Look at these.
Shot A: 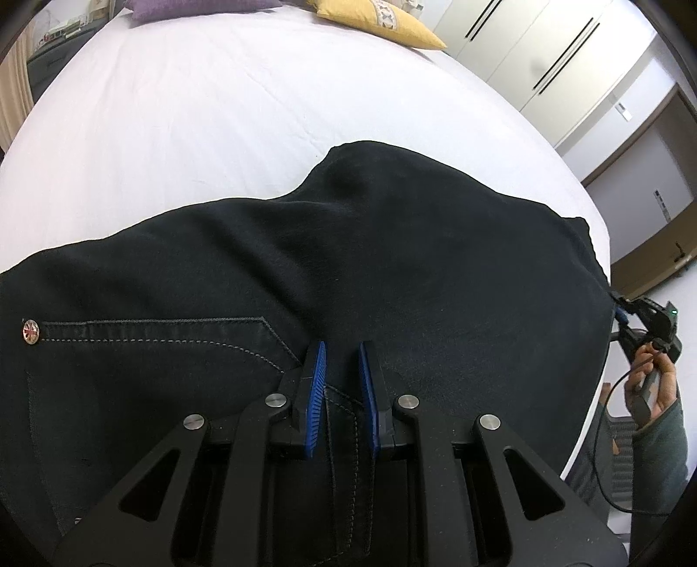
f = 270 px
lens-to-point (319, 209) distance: 13.8 centimetres
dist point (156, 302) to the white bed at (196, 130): 15.5 centimetres
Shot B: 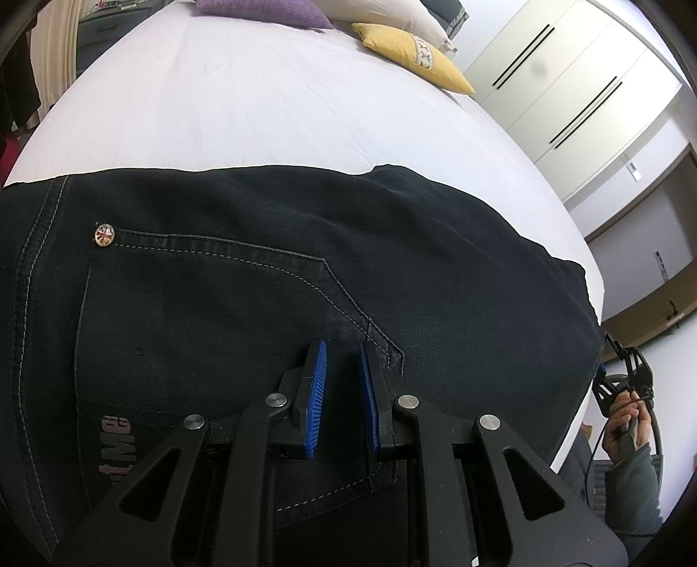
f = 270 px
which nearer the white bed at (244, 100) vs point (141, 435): point (141, 435)
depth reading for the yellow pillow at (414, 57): 62.7 centimetres
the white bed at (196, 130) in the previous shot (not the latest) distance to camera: 16.8 centimetres
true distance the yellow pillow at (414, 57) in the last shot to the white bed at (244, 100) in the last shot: 77.9 centimetres
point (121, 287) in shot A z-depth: 8.9 centimetres
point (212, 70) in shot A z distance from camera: 21.8 centimetres
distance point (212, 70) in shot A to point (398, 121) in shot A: 23.8 centimetres
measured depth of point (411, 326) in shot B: 14.4 centimetres
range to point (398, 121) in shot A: 28.1 centimetres
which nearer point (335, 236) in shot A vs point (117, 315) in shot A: point (117, 315) in shot A
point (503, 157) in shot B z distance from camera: 62.8 centimetres
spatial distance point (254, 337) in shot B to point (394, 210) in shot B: 11.8 centimetres
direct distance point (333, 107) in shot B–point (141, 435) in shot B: 33.1 centimetres
